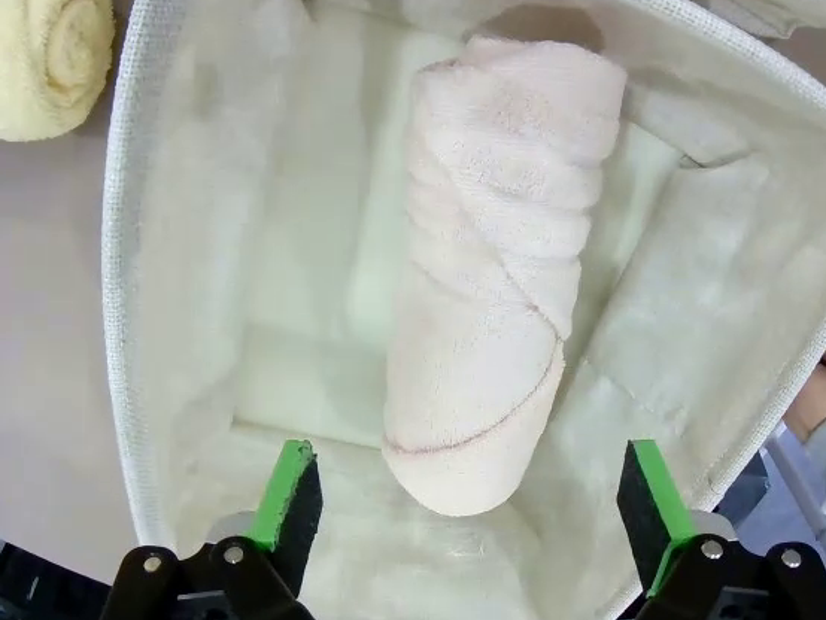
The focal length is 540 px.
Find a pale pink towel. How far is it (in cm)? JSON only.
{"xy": [492, 254], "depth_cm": 18.2}
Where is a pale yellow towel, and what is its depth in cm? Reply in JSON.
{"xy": [54, 48], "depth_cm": 13.8}
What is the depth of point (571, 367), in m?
0.292
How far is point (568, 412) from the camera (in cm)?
29.6
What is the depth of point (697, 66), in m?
0.136
